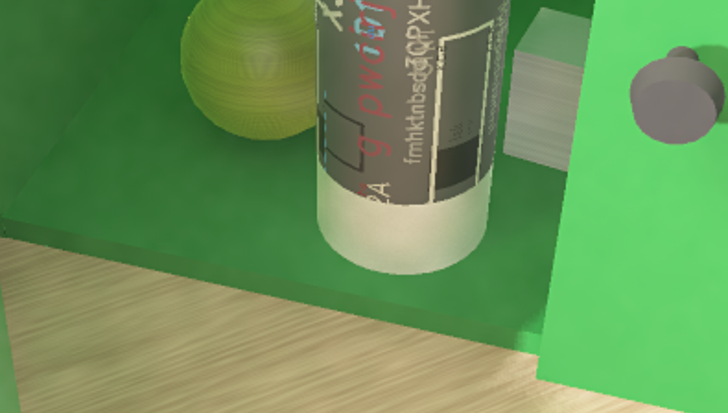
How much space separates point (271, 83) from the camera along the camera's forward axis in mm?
557

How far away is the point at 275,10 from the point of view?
55.9cm

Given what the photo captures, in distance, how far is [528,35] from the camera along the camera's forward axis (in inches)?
22.40

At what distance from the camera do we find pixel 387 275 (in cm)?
54.0

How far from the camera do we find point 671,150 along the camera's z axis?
0.42 metres

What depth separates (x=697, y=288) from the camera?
45.7 cm

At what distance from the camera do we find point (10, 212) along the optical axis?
22.24 inches
